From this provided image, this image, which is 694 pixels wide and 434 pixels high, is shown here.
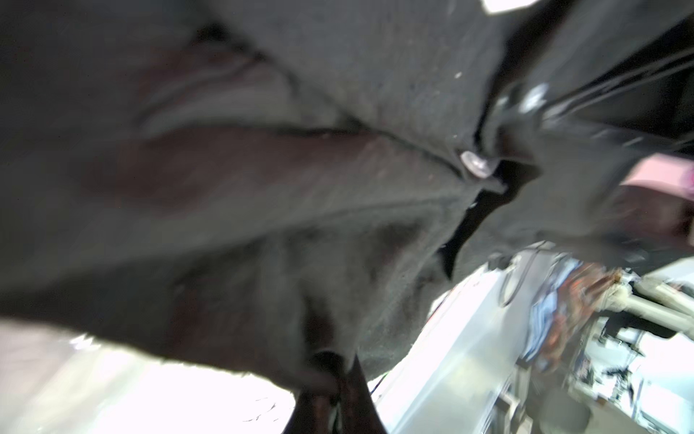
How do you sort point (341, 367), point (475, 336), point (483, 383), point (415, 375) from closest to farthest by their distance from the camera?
point (341, 367) → point (415, 375) → point (475, 336) → point (483, 383)

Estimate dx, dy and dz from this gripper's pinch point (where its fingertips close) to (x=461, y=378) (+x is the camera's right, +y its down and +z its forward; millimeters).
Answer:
(195, 195, 288)

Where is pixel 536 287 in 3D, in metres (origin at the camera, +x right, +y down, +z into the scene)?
(0.471, 0.166, 0.574)

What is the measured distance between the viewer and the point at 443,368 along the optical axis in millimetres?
330

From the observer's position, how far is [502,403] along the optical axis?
0.588 metres

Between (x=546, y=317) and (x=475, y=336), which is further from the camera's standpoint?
(x=546, y=317)

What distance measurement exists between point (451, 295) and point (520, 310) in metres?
0.364

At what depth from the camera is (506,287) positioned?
0.429 m

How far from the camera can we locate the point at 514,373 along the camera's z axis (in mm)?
623

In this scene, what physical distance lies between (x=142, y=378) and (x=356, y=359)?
0.105 meters

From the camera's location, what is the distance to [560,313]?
588 millimetres

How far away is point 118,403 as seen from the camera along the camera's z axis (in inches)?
4.28

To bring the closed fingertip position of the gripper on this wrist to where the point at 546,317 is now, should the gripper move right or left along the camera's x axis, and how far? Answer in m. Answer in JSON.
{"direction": "right", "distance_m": 0.507}

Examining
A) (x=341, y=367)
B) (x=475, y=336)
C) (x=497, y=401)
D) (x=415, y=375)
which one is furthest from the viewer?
(x=497, y=401)

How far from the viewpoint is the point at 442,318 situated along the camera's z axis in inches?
11.68

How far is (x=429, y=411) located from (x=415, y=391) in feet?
0.250

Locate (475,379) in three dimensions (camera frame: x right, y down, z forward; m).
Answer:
(0.247, 0.281, 0.434)

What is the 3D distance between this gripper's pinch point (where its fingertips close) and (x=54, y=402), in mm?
113

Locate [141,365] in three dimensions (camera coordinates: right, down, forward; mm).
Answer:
(-89, 65, 111)

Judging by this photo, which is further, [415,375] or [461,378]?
[461,378]

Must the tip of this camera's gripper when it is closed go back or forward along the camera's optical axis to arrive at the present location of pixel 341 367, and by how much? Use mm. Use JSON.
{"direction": "back", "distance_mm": 20}

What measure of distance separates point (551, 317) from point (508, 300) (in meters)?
0.254

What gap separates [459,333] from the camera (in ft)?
1.113

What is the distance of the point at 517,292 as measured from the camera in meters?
0.481

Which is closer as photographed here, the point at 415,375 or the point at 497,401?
the point at 415,375

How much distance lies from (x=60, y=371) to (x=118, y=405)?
0.029 meters
